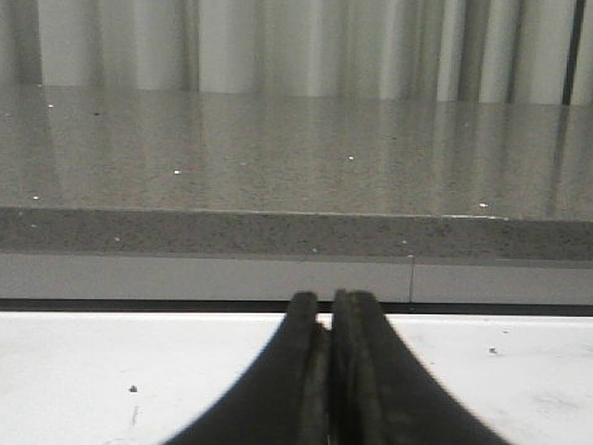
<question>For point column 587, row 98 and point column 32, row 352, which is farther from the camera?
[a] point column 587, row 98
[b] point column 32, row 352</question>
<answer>a</answer>
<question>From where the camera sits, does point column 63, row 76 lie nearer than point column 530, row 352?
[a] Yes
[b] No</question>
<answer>b</answer>
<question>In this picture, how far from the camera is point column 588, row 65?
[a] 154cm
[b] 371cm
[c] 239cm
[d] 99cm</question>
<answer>d</answer>
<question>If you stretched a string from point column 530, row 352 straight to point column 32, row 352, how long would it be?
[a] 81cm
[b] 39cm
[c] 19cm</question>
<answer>b</answer>
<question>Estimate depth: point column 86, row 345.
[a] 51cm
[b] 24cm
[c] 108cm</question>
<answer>a</answer>
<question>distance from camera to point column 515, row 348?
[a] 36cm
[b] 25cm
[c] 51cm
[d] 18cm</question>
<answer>c</answer>
